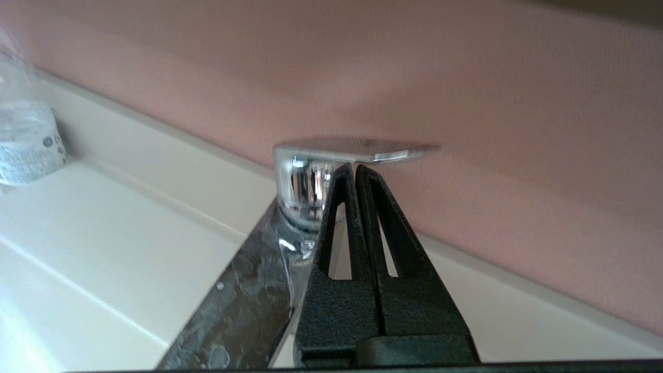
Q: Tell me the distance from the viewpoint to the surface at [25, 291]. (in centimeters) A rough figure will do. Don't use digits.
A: twenty-nine centimetres
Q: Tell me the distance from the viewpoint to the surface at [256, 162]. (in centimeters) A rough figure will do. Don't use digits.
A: thirty centimetres
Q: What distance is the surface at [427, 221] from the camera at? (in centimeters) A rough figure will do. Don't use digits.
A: twenty-six centimetres
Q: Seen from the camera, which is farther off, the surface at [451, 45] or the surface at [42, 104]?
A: the surface at [42, 104]
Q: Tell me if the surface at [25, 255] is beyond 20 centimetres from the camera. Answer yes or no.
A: yes
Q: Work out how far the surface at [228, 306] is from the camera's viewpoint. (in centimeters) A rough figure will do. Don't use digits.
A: fourteen centimetres
